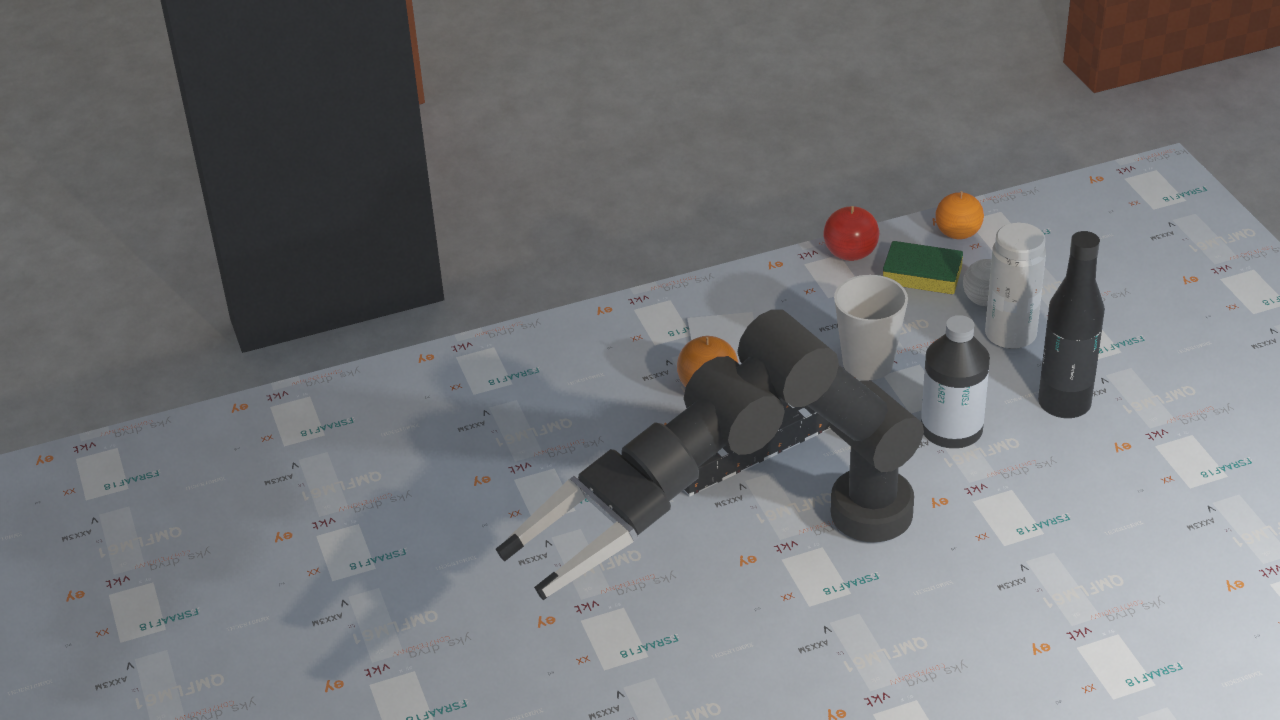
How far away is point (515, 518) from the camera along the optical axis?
7.389 feet

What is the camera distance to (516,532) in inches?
77.52

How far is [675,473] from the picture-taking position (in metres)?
1.949

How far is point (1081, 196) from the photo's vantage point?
104.30 inches

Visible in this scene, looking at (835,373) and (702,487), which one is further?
(702,487)

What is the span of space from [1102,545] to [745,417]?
0.471m

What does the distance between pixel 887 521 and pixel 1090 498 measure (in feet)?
0.769

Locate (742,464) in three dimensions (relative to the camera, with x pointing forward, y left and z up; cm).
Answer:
(228.6, -11.3, -11.5)

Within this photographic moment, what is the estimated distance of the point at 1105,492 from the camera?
7.373ft

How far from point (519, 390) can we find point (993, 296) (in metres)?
0.558

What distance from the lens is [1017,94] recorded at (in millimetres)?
4178

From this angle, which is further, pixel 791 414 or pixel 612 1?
pixel 612 1

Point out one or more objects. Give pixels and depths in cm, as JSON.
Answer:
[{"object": "sponge", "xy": [923, 267], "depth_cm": 251.1}]

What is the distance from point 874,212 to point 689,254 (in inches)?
14.43

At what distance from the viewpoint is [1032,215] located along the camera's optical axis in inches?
103.28

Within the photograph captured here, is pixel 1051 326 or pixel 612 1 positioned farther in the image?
pixel 612 1

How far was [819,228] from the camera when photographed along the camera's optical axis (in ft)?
12.698

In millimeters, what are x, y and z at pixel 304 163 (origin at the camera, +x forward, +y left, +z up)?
(3461, 559, 327)
